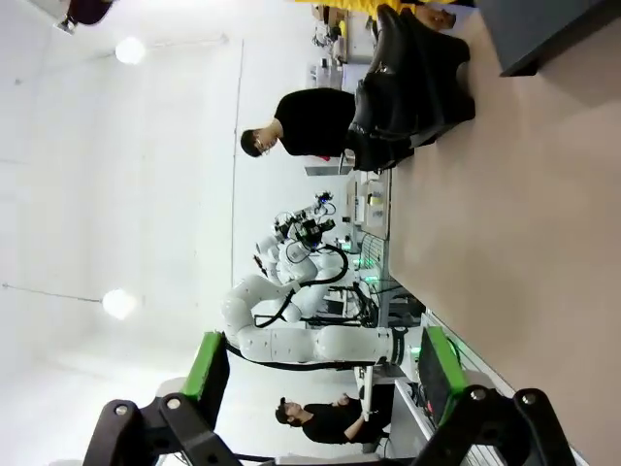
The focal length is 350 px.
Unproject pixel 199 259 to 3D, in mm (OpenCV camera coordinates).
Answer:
(-1713, 301, 5193)

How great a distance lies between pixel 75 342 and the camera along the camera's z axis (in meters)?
4.626

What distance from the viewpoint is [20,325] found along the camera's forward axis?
376.8cm

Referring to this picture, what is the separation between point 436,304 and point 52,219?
5.389 metres

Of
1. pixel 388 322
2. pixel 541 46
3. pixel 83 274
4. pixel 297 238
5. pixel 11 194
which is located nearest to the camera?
pixel 541 46

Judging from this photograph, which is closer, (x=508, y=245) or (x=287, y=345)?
(x=508, y=245)

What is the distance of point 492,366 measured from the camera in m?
0.451

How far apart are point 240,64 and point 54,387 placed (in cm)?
527.6

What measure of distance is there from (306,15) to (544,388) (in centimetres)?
541.2

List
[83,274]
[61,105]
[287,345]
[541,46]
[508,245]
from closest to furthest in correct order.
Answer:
[541,46] < [508,245] < [287,345] < [61,105] < [83,274]

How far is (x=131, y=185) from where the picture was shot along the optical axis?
4.785 m

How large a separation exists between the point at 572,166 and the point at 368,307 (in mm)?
2076

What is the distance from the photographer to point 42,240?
160.79 inches

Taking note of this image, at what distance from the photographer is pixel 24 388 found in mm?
3195

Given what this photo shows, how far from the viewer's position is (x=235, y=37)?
15.094ft

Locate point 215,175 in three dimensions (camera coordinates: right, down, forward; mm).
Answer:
(-1433, -970, 5086)

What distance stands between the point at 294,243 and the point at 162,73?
461.9 cm

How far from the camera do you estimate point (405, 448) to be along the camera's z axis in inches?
42.34

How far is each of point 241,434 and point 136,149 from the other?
13.703 feet

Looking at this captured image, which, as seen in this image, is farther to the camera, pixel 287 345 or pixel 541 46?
pixel 287 345

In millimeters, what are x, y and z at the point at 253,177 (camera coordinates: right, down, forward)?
(-858, -933, 5129)

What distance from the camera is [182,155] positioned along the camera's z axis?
4889 mm
